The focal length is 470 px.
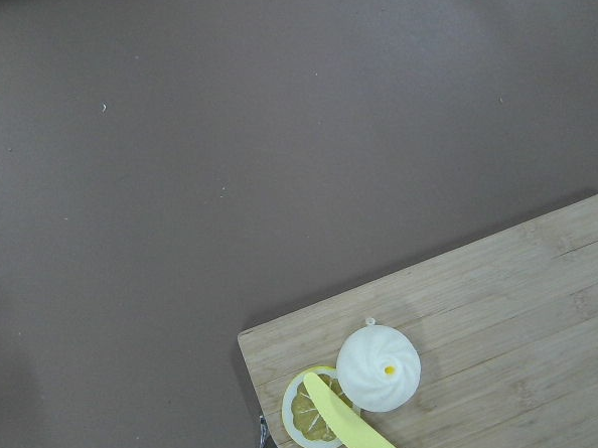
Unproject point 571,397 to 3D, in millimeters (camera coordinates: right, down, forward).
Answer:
(206, 131, 352)

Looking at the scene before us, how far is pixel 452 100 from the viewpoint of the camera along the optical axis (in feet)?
1.336

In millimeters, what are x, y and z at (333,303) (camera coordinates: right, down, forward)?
(27, 61, 358)

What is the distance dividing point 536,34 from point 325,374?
0.347m

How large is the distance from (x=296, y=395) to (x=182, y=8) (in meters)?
0.338

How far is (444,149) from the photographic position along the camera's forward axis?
39.9 cm

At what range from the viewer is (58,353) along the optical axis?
0.358m

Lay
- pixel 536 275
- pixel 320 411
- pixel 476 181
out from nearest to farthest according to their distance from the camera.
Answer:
1. pixel 320 411
2. pixel 536 275
3. pixel 476 181

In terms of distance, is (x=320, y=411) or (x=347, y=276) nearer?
(x=320, y=411)

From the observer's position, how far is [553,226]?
1.233 ft

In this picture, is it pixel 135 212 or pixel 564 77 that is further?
pixel 564 77

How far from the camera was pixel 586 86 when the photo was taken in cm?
41.4

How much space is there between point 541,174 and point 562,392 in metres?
0.175

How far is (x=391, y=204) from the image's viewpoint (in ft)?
1.276

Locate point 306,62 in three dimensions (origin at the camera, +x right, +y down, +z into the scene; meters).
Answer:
(0.007, -0.139, 0.408)

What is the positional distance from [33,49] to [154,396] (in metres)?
0.309

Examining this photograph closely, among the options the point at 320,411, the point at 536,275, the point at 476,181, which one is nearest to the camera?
the point at 320,411

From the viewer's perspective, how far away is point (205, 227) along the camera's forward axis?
14.96 inches

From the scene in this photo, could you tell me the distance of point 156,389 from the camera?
1.170 feet

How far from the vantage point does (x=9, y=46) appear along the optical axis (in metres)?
0.401

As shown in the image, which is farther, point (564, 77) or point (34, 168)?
point (564, 77)

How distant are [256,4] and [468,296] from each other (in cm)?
30.6
